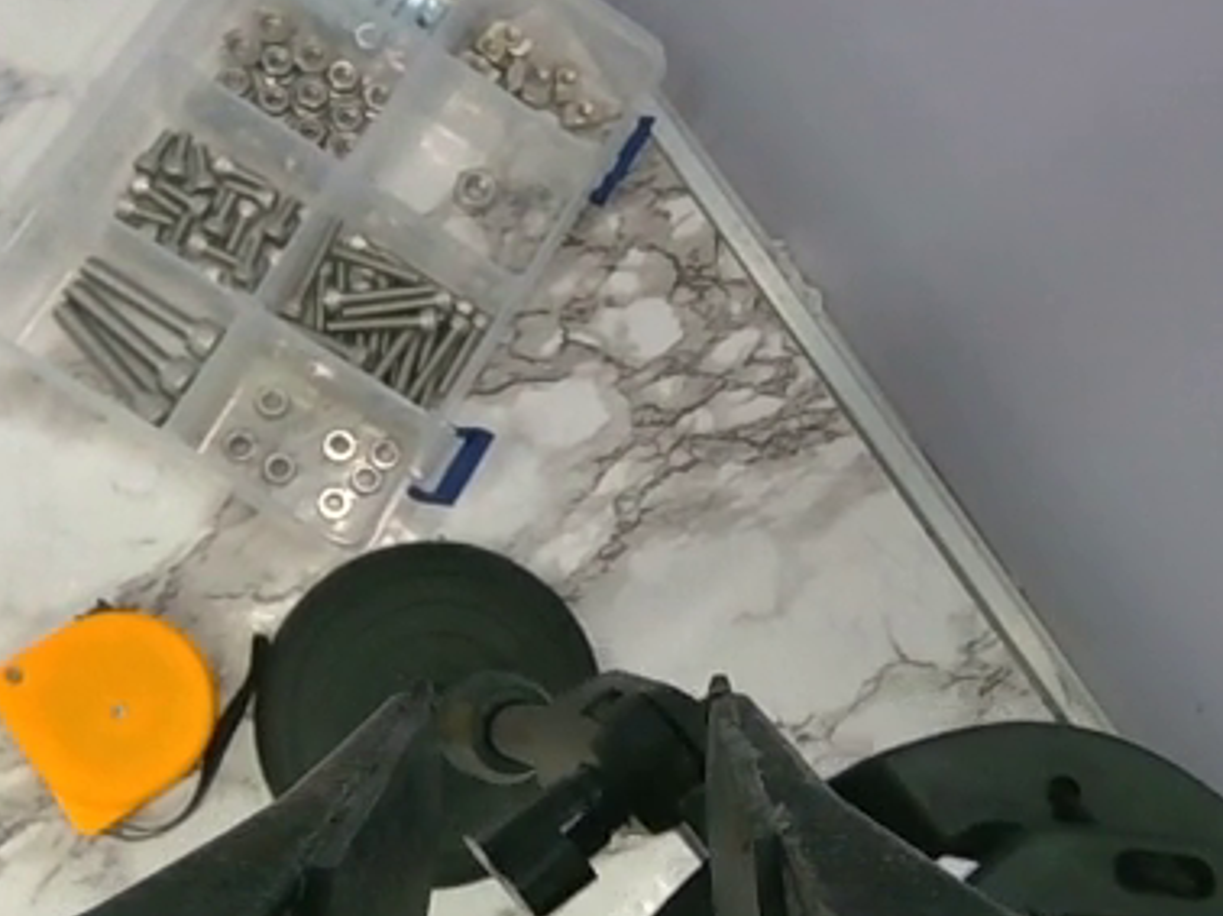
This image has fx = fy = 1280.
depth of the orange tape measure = 14.5 inches
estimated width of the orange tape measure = 2.2 inches
